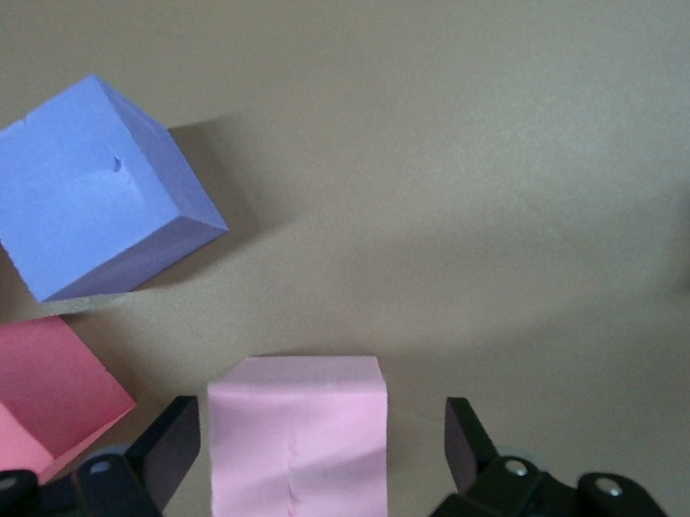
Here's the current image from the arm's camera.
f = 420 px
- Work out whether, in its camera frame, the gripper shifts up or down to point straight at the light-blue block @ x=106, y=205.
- Up
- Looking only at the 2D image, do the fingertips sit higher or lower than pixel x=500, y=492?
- Higher
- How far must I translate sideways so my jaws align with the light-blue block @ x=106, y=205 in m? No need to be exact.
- Left by 0.07 m
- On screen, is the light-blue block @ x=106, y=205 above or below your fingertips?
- Above
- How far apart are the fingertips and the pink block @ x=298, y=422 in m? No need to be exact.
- ~0.02 m
